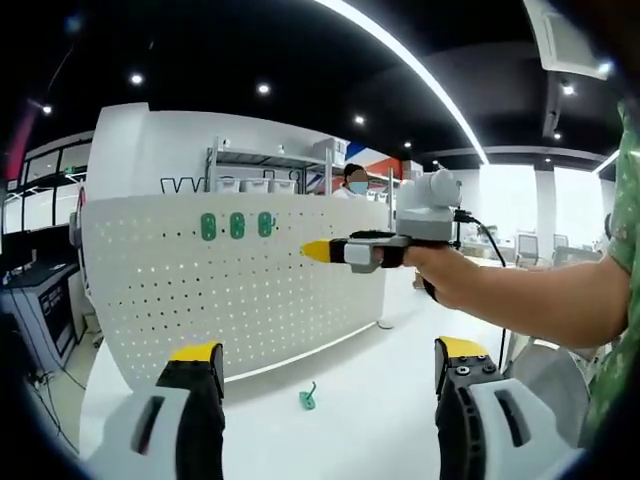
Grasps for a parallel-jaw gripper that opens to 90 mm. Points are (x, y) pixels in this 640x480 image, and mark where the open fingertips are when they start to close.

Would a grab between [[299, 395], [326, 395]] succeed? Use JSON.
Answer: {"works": true}

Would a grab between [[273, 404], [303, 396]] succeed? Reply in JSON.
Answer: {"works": false, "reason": "slips"}

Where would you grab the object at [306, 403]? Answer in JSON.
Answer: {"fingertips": [[297, 398], [325, 389]]}

